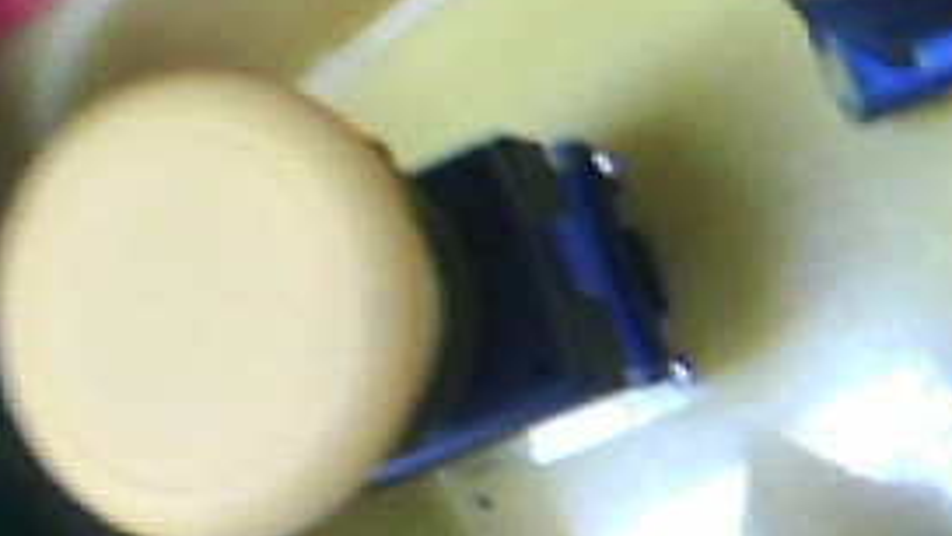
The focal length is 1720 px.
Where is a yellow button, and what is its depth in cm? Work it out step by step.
Position in the image: (215, 271)
Opposite edges: (49, 470), (374, 145)
Apparent span = √((374 − 49)² + (470 − 145)²) = 460 px
Actual span ≈ 3.8 cm
Distance = focal length × actual span / apparent span = 1720 × 3.8 / 460 = 14.2 cm
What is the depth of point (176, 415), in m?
0.139
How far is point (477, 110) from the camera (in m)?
0.218
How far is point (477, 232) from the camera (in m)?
0.173
